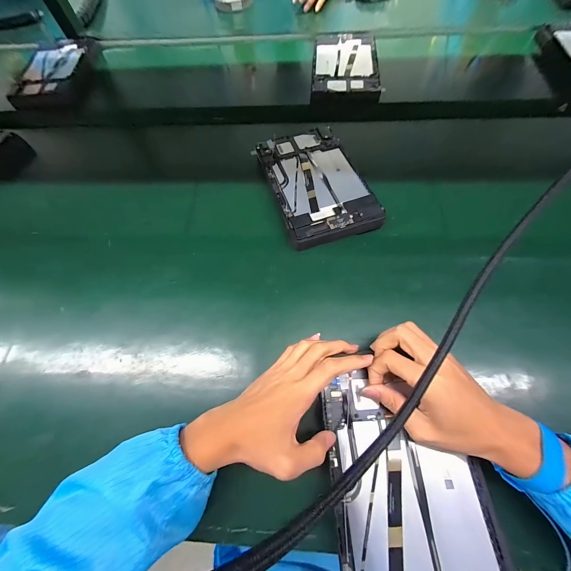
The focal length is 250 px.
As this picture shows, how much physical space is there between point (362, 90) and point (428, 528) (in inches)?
28.81

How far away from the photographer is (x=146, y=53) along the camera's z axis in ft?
2.533

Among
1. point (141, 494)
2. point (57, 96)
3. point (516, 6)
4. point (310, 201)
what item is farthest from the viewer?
point (516, 6)

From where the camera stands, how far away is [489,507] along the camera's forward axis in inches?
9.70

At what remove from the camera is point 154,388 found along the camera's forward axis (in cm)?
32.9

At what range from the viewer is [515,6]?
722mm

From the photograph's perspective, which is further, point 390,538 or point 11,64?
point 11,64

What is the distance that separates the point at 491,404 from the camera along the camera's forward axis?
245mm

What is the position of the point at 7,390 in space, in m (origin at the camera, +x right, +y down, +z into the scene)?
(-0.385, 0.146, 0.346)

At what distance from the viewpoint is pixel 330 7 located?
0.737 meters

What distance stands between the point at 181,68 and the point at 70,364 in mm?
981

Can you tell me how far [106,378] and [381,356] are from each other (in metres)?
0.360

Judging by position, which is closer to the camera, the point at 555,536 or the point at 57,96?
the point at 555,536

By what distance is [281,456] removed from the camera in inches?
9.34

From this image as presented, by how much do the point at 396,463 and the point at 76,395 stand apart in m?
0.410

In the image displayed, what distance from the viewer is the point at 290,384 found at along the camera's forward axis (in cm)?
26.4

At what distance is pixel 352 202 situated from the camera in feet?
1.319

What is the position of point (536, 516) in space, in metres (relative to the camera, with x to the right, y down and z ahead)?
(0.253, 0.233, 0.251)

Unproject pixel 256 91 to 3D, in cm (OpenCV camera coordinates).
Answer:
(-11.3, -74.4, 95.7)

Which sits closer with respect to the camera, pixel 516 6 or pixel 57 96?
pixel 57 96

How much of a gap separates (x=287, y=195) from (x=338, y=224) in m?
0.104

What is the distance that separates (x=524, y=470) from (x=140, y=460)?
0.357 m

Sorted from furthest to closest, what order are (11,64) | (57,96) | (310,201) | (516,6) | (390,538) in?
(11,64) > (516,6) > (57,96) > (310,201) > (390,538)
